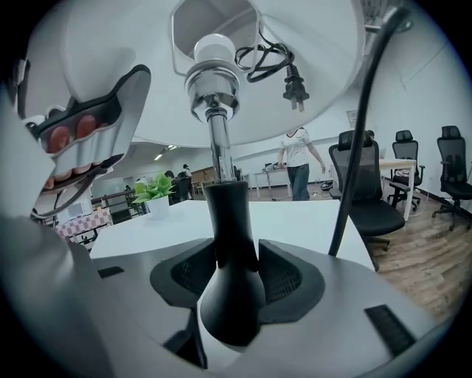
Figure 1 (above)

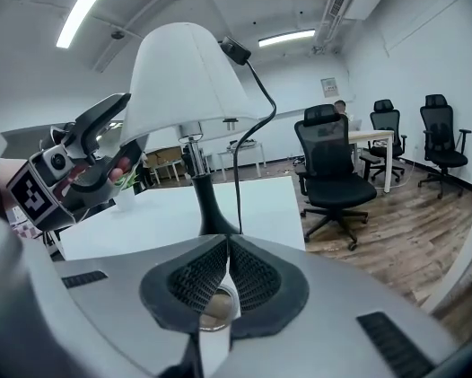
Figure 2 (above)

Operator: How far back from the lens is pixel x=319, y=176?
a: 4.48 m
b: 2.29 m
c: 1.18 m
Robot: c: 1.18 m
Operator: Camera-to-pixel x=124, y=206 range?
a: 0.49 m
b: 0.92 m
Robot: a: 0.49 m
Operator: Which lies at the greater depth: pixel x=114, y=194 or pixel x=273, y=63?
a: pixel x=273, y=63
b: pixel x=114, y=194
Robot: a: pixel x=273, y=63
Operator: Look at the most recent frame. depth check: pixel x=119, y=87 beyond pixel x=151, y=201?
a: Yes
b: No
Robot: a: Yes
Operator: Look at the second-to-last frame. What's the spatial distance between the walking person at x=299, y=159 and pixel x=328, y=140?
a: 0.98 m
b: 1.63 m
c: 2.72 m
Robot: c: 2.72 m
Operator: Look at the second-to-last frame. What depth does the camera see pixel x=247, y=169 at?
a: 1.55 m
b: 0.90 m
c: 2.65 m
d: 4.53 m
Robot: d: 4.53 m
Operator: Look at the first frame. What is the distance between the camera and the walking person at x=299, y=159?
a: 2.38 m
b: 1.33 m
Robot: b: 1.33 m
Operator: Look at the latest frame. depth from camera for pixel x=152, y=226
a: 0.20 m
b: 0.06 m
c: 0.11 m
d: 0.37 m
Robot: d: 0.37 m
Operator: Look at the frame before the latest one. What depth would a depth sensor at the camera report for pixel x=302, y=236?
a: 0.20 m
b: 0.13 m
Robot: a: 0.20 m
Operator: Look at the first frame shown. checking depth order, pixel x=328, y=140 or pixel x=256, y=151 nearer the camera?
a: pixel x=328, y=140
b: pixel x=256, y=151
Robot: a: pixel x=328, y=140
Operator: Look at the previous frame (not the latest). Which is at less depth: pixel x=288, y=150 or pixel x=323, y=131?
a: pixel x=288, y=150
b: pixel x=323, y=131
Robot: a: pixel x=288, y=150
